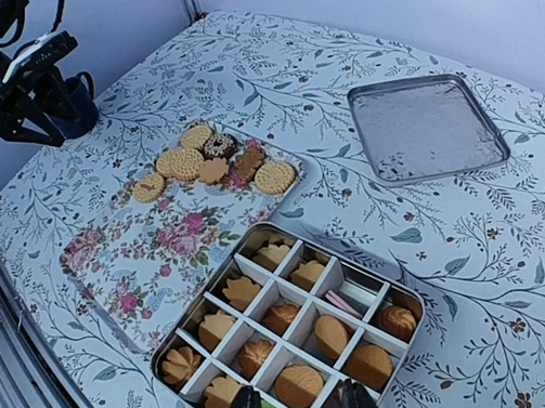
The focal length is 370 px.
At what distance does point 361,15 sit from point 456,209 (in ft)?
1.38

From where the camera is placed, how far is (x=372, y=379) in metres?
0.28

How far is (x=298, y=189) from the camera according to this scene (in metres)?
0.44

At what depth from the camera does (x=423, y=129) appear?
1.476 feet

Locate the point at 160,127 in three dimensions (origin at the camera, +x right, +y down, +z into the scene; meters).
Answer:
(-0.181, -0.124, 0.571)

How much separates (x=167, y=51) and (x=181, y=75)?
5.18 inches

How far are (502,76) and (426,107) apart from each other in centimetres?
18.1

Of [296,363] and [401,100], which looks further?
[401,100]

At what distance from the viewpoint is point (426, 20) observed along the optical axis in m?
0.53

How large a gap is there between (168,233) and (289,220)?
14.8cm

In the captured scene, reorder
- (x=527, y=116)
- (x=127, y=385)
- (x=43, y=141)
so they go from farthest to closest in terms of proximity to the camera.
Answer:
(x=527, y=116), (x=43, y=141), (x=127, y=385)

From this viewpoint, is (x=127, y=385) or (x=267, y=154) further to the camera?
(x=267, y=154)

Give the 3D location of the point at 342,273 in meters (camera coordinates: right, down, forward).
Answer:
(0.065, 0.065, 0.335)

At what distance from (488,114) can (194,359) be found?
1.582ft

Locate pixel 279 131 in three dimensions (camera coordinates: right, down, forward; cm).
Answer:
(0.9, -10.0, 50.6)

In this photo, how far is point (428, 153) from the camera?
425 mm

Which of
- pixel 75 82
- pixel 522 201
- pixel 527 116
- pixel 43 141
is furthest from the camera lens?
pixel 75 82

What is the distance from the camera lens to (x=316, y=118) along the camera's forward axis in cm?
50.6

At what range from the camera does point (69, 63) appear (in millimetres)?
666

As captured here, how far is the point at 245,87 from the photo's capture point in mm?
586

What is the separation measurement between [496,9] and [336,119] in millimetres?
310

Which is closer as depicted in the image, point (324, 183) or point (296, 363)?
point (296, 363)

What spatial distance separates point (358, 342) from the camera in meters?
0.28
